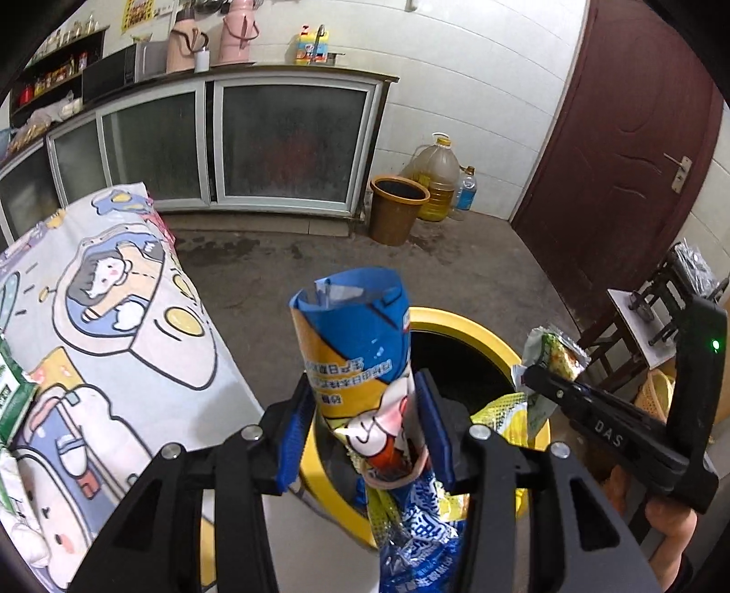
<question>The table at x=136, y=346 — depth in inches? Return JSON.</question>
<answer>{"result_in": 7.1}</answer>
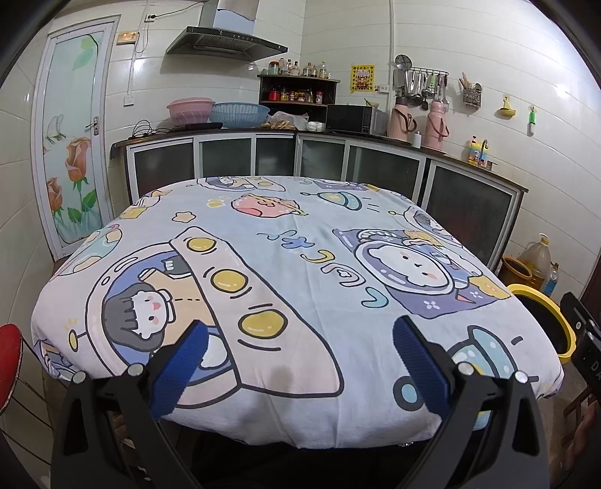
<question>The table at x=319, y=271 — depth in inches? Return JSON.</question>
<answer>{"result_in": 12.2}</answer>
